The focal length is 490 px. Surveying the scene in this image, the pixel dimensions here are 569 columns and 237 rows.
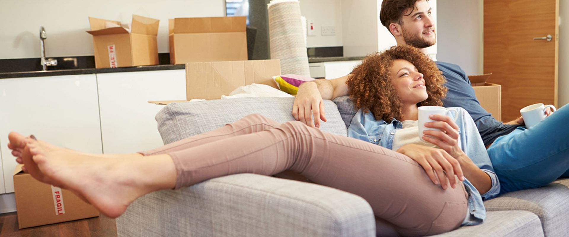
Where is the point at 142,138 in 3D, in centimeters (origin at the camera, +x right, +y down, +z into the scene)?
(-93, 13, 322)

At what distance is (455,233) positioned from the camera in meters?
1.17

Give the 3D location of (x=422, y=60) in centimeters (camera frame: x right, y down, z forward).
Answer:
(51, -22, 183)

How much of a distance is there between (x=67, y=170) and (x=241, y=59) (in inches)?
107

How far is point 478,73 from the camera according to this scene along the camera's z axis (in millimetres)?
5453

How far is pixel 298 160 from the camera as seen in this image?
3.67 feet

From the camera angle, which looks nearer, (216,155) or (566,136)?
(216,155)

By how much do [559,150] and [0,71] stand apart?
3537 millimetres

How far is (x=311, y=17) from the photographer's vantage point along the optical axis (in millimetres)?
4355

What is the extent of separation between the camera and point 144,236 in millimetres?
1296

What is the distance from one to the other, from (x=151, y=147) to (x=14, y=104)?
33.3 inches

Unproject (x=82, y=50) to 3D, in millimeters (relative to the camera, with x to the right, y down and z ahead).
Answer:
(-1499, -506, 3646)

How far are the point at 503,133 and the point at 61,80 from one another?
2528 mm

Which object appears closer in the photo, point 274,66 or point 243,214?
point 243,214

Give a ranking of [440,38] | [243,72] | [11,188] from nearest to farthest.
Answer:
[243,72]
[11,188]
[440,38]

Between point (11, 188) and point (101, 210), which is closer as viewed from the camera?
point (101, 210)

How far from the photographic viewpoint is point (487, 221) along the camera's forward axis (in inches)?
49.8

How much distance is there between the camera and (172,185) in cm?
102

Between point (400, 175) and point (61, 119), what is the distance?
2.53 m

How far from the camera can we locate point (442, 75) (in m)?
1.98

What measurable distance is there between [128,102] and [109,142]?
0.28 metres

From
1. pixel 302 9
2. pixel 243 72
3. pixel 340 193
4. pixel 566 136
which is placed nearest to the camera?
pixel 340 193

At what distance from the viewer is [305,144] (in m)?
1.11
